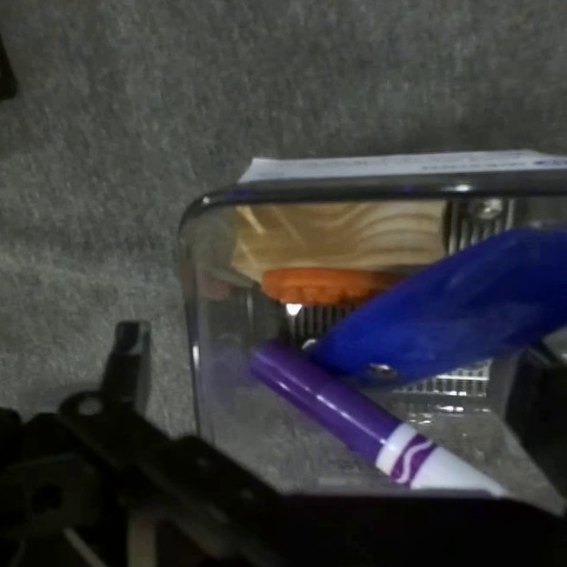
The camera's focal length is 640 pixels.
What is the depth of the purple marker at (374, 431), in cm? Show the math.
Actual span ≈ 1.3 cm
Edge pixels: (359, 454), (387, 412)
Span in the image = √((387 − 359)² + (454 − 412)²) = 50 px
Depth = focal length × actual span / span in the image = 640 × 1.3 / 50 = 16.6 cm
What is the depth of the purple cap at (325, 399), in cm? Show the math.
Actual span ≈ 4.2 cm
Edge pixels: (257, 350), (385, 442)
Span in the image = √((385 − 257)² + (442 − 350)²) = 158 px
Depth = focal length × actual span / span in the image = 640 × 4.2 / 158 = 17.0 cm
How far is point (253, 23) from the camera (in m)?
0.192
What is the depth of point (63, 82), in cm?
21.1
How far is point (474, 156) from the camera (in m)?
0.185
